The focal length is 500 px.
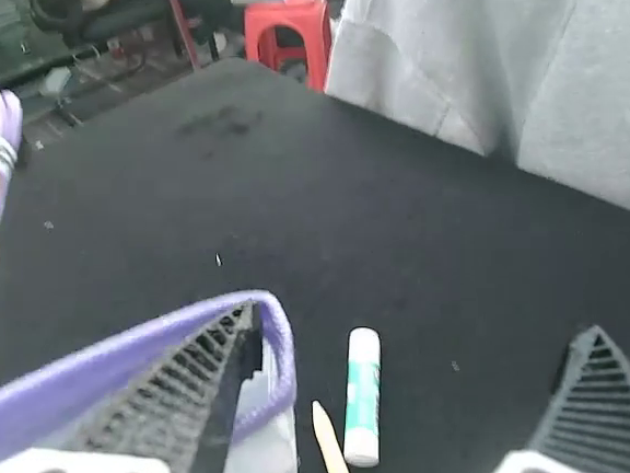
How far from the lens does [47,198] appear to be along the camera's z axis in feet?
1.62

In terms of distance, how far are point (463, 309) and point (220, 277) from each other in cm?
19.1

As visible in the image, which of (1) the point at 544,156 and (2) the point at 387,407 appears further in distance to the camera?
(1) the point at 544,156

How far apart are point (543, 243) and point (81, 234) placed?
1.316 ft

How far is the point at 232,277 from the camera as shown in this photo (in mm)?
406

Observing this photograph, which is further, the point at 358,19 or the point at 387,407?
the point at 358,19

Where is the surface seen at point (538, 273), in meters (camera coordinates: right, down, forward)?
(0.168, 0.027, 0.381)

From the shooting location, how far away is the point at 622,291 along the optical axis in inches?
14.37

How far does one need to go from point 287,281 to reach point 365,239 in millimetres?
77

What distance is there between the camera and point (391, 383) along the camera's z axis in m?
0.34

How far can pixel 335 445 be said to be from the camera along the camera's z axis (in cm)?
30.6

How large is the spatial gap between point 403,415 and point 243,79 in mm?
444

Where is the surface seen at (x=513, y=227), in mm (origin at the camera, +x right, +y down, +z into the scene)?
(162, -8, 414)

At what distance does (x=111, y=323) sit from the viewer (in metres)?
0.39

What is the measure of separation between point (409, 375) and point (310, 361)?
68 millimetres

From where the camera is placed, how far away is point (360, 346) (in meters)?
0.33

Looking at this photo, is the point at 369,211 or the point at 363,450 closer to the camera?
the point at 363,450

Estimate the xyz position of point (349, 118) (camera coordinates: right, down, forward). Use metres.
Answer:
(0.037, -0.127, 0.532)

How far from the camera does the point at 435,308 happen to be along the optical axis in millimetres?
370

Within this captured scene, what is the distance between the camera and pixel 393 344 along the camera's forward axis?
1.160 feet

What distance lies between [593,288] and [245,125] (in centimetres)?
36.5
